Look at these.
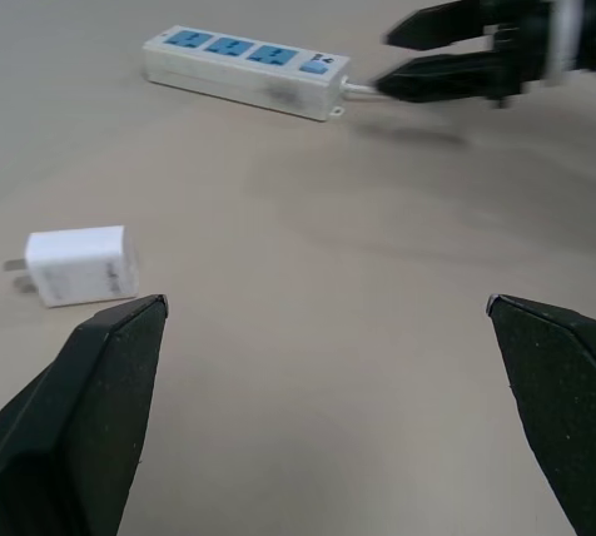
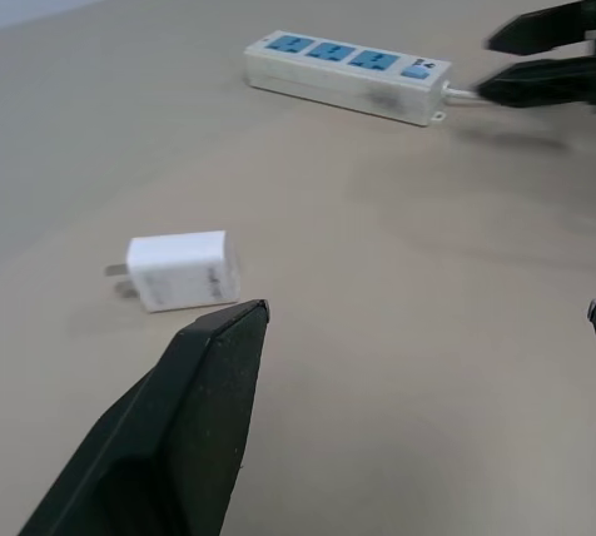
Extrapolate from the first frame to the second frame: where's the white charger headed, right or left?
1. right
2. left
1.
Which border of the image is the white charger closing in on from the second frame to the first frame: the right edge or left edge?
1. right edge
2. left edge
2.
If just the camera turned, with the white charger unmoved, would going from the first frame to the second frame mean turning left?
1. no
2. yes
2.
